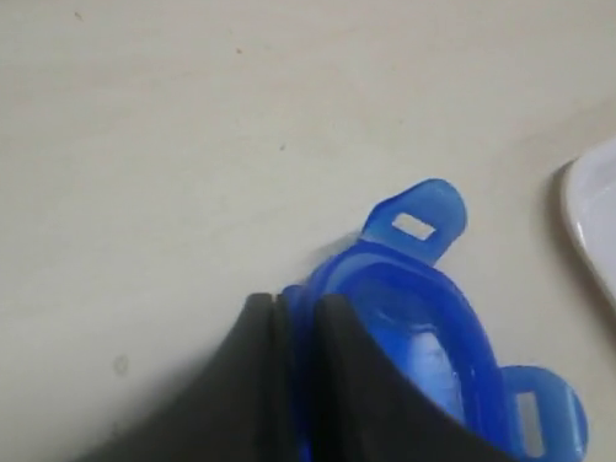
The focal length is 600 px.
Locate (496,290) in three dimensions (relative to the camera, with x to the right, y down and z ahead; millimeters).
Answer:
(63, 20, 205)

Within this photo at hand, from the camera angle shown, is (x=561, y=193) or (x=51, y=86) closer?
(x=51, y=86)

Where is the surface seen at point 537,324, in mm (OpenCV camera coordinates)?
(77, 32, 207)

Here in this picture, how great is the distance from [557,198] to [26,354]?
186 millimetres

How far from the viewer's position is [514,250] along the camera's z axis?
21.4 cm

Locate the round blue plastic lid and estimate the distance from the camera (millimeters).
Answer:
[401,309], 164 millimeters

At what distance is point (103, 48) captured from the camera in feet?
0.601

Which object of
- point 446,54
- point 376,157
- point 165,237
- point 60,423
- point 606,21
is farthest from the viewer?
point 606,21

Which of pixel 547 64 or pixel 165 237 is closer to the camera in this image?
pixel 165 237

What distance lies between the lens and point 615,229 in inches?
9.11

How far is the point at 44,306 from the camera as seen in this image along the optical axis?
0.153m

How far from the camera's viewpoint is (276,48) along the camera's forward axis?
8.14 inches

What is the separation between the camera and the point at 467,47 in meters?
0.242

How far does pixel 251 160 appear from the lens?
0.188 meters

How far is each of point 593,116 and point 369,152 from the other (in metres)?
0.112

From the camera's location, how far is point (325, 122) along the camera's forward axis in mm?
204

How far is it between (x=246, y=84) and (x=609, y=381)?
0.158 metres

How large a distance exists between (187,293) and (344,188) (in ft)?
0.205
